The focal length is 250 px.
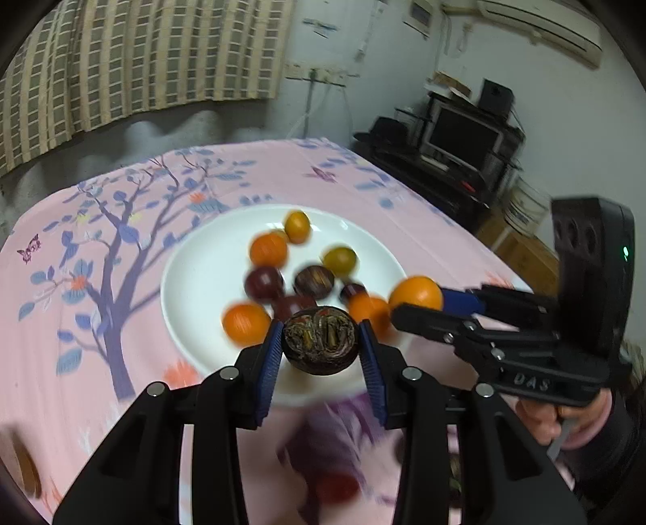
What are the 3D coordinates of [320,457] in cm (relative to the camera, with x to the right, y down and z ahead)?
(0.1, 14.9, 15.1)

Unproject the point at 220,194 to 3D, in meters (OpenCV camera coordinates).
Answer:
(-0.165, -0.119, 0.378)

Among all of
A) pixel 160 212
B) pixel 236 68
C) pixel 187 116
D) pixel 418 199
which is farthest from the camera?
pixel 187 116

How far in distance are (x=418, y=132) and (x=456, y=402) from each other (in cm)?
168.4

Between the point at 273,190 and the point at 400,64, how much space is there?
4.347 feet

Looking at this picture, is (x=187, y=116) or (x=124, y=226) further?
(x=187, y=116)

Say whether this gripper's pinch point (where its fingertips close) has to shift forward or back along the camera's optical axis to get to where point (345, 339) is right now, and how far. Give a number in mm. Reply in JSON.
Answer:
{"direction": "back", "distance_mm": 19}

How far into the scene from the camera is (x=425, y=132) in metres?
1.315

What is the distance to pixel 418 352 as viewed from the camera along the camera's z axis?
236 millimetres

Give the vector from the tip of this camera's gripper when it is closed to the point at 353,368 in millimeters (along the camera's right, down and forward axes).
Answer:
(30, 56, 75)

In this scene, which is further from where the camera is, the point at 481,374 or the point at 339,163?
the point at 339,163

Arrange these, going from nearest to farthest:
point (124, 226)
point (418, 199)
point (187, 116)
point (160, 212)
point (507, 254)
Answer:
point (124, 226) → point (160, 212) → point (418, 199) → point (187, 116) → point (507, 254)

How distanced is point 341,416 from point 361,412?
18 millimetres

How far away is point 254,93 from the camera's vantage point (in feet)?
2.439

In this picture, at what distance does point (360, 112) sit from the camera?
1176 millimetres

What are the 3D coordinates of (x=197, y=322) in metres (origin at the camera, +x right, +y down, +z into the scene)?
(-0.114, 0.052, 0.207)

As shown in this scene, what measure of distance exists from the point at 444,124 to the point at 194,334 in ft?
5.227

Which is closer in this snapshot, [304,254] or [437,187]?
[304,254]

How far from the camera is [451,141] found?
1181 millimetres

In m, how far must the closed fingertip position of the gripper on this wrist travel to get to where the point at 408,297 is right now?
0.061

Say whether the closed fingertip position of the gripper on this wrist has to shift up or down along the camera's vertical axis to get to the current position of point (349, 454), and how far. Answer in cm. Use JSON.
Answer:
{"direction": "down", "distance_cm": 11.6}

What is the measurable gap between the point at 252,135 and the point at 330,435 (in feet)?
3.675

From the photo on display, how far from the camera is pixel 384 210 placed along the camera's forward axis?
42.0 cm

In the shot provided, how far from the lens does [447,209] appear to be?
939mm

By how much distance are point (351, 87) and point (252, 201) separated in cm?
109.8

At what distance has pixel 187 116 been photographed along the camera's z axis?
2.432 ft

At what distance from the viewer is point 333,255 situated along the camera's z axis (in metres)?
0.272
